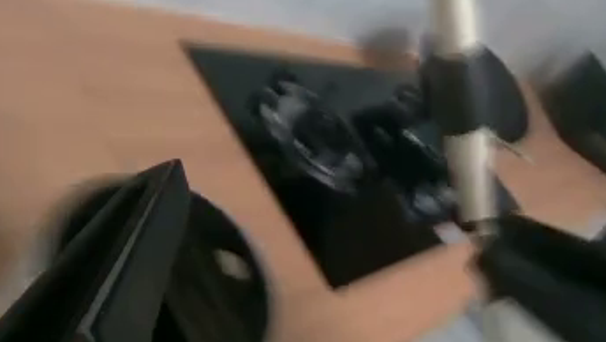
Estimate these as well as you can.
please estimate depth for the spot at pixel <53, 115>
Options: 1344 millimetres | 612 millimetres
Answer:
612 millimetres
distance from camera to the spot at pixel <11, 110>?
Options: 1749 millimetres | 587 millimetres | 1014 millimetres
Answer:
587 millimetres
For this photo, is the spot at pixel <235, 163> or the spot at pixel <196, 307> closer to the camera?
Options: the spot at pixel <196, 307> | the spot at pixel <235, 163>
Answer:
the spot at pixel <196, 307>
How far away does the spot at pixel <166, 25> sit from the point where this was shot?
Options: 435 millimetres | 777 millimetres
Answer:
777 millimetres
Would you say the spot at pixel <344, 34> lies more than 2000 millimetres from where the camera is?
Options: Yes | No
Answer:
No
